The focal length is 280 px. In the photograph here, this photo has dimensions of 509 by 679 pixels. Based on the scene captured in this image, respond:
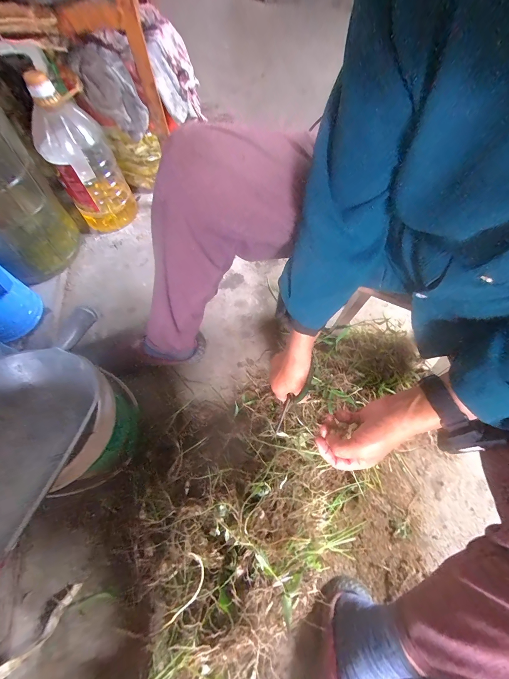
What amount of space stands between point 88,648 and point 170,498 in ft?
0.920

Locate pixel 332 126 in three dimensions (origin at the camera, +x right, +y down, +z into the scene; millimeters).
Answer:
(71, -194, 252)

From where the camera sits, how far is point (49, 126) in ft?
2.386

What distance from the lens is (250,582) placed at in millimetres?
425

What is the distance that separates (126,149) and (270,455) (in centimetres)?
96.7

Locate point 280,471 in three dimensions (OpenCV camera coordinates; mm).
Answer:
(51, 262, 552)

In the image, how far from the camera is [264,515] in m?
0.461

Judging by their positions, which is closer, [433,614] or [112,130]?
[433,614]

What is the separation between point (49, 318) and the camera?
73.3 cm

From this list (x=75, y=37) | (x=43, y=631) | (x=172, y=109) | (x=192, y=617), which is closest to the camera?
(x=192, y=617)

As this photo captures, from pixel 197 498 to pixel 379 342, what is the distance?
0.500 meters

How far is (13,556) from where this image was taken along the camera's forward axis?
52.3cm

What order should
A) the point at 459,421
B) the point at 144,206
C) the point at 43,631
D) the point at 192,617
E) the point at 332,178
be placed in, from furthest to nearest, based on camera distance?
the point at 144,206 → the point at 43,631 → the point at 192,617 → the point at 459,421 → the point at 332,178

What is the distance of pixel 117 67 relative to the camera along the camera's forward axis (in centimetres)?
66.0

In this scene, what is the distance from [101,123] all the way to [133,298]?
0.492 m

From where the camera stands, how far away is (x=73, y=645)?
0.485m

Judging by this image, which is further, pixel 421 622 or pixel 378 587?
pixel 378 587

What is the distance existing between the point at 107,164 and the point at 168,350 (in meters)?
0.613

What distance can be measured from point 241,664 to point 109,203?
107.5cm

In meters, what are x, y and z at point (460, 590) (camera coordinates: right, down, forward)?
(0.230, 0.281, 0.311)

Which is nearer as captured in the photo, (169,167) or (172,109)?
(169,167)

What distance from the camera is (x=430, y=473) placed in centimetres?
58.3

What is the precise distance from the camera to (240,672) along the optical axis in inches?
15.93
